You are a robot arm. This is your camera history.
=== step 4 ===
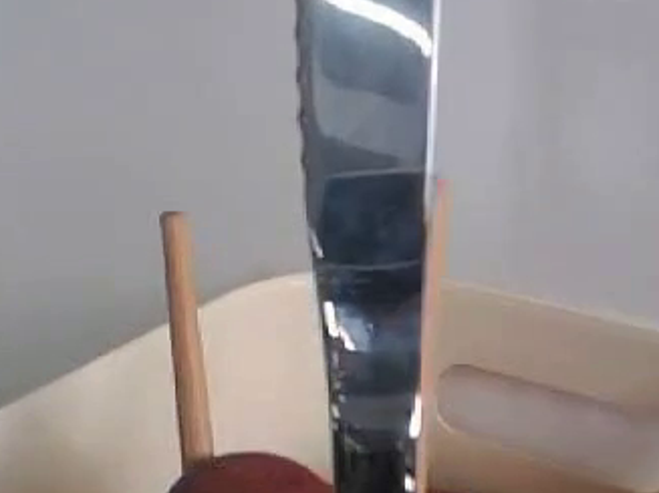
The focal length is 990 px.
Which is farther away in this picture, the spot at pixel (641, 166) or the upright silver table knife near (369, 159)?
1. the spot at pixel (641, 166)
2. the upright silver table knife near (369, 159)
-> 1.
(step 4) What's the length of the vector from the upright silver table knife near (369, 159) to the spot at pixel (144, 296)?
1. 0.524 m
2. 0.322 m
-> 2.
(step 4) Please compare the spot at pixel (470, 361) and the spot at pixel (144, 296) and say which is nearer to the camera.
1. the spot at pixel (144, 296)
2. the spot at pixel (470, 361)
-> 2.
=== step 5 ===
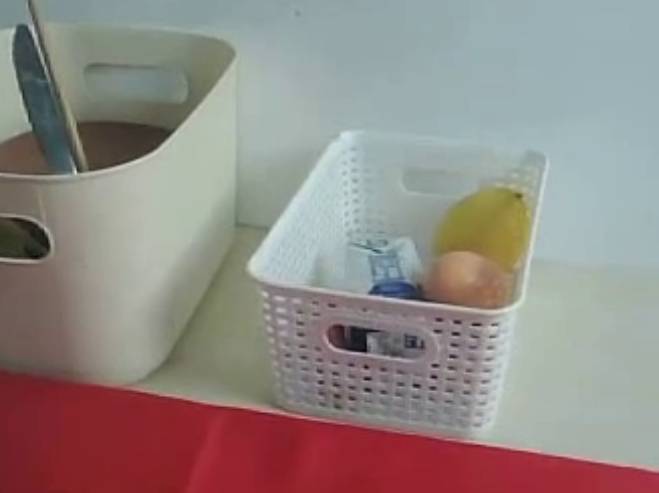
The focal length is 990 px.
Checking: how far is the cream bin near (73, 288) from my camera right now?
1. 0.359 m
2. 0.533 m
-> 2.
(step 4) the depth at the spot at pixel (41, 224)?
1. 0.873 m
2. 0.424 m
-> 2.
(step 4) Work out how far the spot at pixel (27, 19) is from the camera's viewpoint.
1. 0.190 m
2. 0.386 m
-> 2.
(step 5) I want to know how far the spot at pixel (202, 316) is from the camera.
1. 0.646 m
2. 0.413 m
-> 1.
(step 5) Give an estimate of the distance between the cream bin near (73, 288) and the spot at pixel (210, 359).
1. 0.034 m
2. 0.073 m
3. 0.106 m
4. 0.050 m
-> 3.
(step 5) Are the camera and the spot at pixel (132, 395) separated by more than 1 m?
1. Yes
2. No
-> 2.
